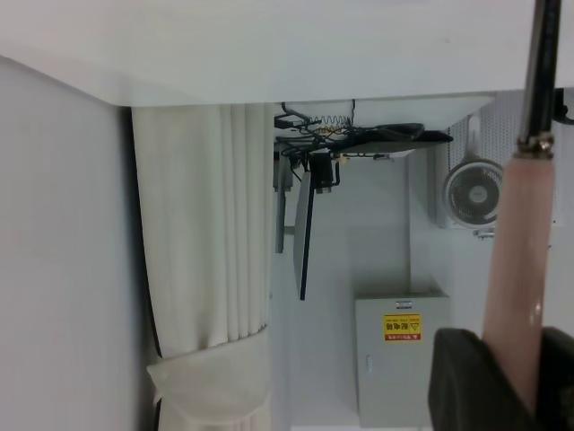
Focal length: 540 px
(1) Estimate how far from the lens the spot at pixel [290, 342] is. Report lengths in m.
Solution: 3.36
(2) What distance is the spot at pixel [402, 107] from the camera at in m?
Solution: 1.25
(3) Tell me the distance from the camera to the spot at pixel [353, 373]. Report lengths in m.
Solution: 3.32
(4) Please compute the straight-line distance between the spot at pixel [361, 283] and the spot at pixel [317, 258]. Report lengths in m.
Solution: 0.31
